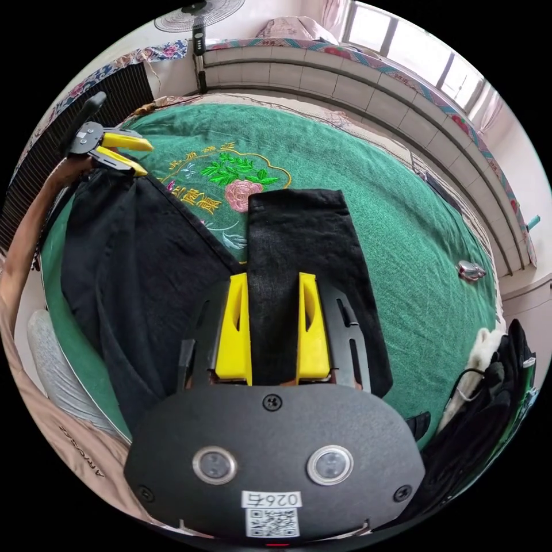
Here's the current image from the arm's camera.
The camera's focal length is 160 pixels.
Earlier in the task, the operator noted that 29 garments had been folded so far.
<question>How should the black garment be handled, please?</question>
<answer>Grip its edges gently and smooth out wrinkles</answer>
<question>Next: the cloth located at column 374, row 190 or the surface at column 284, row 283, which is closer to the camera? Tell me briefly.</question>
<answer>The surface at column 284, row 283, it seems.</answer>
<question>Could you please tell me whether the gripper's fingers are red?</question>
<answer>No, they aren't.</answer>
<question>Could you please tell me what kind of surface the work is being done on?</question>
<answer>A bed with a green cover</answer>
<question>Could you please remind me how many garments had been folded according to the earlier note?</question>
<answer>The earlier note said that 29 garments had been folded.</answer>
<question>how far away is the surface at column 183, row 286 from the camera in this shot
No need to be exact. Answer in a sentence.</question>
<answer>The camera is 173 millimeters from the surface at column 183, row 286.</answer>
